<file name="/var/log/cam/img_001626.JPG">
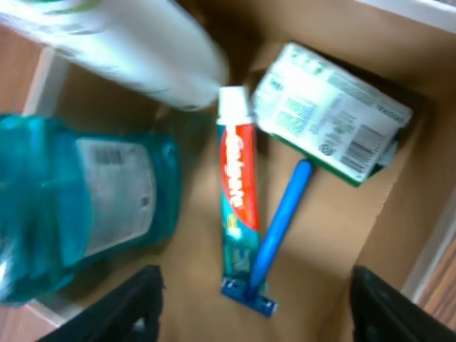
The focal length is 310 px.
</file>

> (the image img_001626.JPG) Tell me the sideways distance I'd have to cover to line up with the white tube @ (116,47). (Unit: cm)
left 4.6
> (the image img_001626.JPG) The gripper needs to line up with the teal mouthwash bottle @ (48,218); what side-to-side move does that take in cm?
left 8.3
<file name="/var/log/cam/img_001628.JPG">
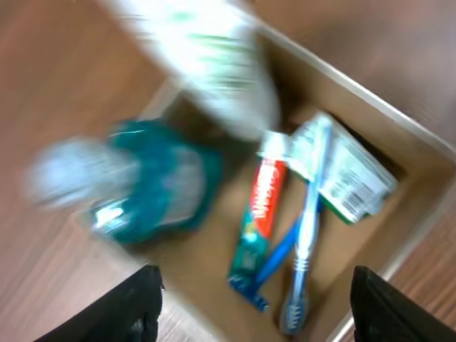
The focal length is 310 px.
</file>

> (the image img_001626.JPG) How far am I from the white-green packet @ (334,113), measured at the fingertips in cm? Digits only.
12.3
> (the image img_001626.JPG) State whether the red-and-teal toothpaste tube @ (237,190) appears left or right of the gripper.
left
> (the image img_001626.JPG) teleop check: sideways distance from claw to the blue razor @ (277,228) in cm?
right 1.5
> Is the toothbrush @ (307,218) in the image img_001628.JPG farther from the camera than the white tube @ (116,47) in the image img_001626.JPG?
Yes.
